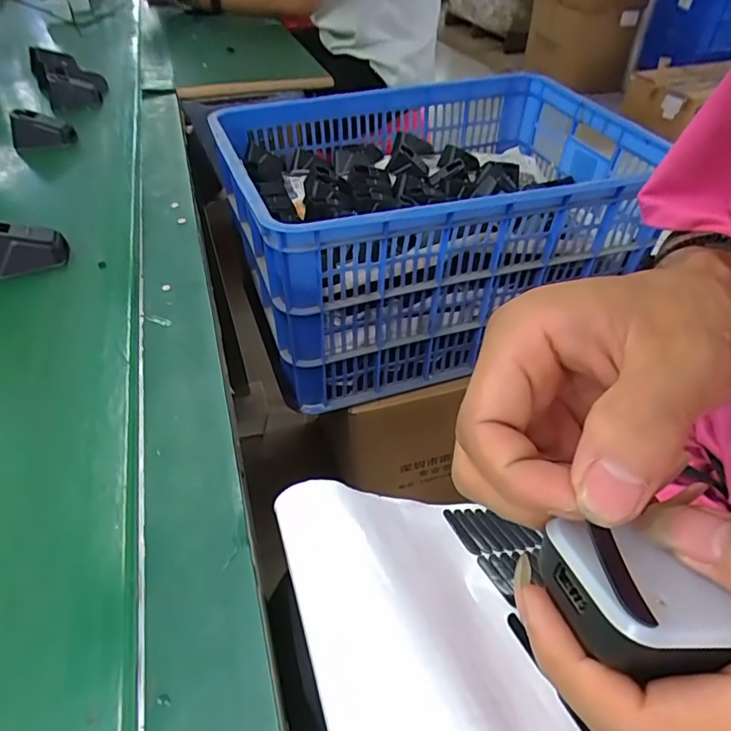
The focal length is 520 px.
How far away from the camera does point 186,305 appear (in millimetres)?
406

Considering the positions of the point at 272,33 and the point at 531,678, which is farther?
the point at 272,33

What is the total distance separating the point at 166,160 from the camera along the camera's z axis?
63.0cm

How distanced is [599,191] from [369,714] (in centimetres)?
63.7

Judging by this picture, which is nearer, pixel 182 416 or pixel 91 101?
pixel 182 416

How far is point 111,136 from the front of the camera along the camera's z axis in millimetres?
714

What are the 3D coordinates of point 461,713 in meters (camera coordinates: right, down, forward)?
(0.039, 0.143, 0.214)

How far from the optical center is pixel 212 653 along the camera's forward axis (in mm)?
227

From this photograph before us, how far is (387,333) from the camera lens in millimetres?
715

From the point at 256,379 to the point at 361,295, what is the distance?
0.678 m

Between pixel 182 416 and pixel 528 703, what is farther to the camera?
pixel 182 416

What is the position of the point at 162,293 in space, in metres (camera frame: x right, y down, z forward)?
(-0.162, -0.058, 0.420)

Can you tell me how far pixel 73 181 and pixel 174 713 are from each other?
2.284 ft

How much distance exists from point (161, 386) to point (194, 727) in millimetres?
201

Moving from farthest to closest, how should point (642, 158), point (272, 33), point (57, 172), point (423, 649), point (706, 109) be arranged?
point (272, 33)
point (642, 158)
point (57, 172)
point (706, 109)
point (423, 649)

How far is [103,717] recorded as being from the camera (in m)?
0.215

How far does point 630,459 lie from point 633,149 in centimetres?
78.5

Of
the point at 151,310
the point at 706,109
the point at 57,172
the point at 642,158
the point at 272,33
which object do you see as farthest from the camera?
the point at 272,33

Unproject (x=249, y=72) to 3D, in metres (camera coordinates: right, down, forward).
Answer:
(-0.242, -0.611, 1.091)

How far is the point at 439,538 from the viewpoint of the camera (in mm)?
320

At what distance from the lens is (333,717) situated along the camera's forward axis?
0.217 meters

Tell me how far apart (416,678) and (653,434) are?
0.499 ft

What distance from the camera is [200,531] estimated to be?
27.0cm
